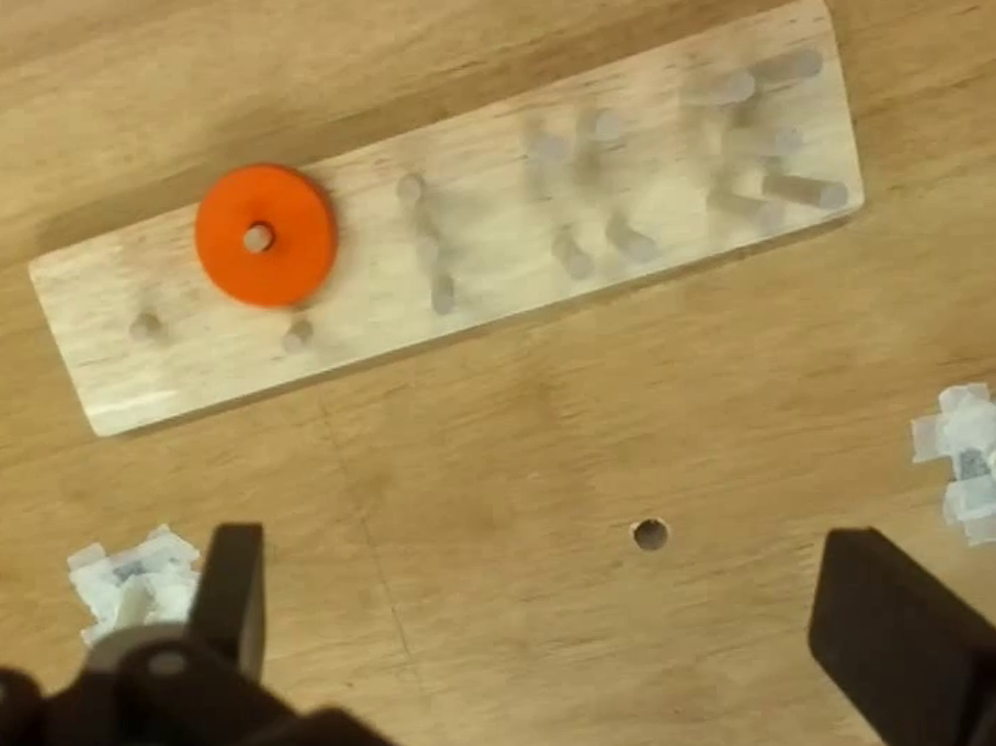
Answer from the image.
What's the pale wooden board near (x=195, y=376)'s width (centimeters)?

5.4

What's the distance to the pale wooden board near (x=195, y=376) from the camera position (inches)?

11.1

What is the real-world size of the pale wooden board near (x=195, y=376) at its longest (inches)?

8.3

